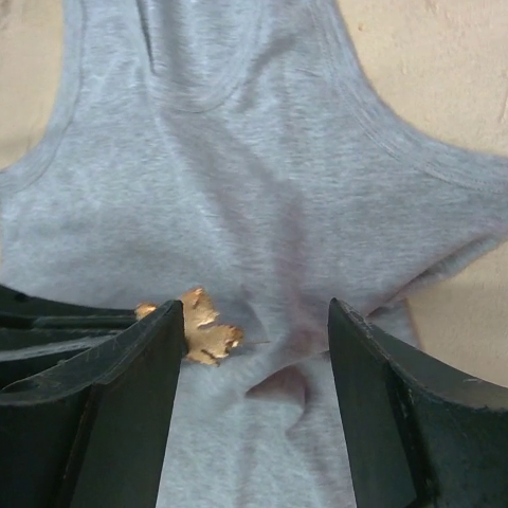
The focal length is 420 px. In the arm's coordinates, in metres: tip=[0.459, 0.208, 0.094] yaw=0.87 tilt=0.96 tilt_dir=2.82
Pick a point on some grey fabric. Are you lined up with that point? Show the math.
Grey fabric: at (222, 152)
Spot straight below the gripper: (322, 293)
Offset right in the image ≈ -0.056 m
Offset up in the image ≈ 0.077 m
Image right, in the arm's axes = (cos(yaw), sin(yaw)) = (cos(0.87), sin(0.87)) = (0.645, 0.764)
Image up, in the arm's axes = (-sin(yaw), cos(yaw)) = (-0.764, 0.645)
Move = offset right · image right + offset up · image up = -0.056 · (0.645, 0.764) + 0.077 · (-0.764, 0.645) = (-0.095, 0.007) m
Target = tip + move = (0.459, 0.208) + (-0.095, 0.007) = (0.364, 0.215) m
Distance to move = √((-0.095)² + 0.007²) = 0.095 m
Lined up (within 0.02 m)? 0.095 ≥ 0.02, so no
